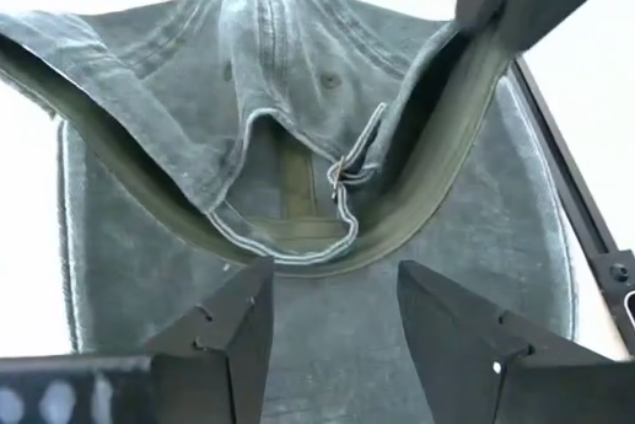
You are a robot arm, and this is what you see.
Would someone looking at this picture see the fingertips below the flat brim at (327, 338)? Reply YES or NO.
NO.
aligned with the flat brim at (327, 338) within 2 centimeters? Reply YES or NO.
NO
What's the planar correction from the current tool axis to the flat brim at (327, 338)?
Left 3 millimeters, then down 33 millimeters.
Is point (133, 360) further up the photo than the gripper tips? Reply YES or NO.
NO.
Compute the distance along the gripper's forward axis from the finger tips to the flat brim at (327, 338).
Roughly 15 millimeters.
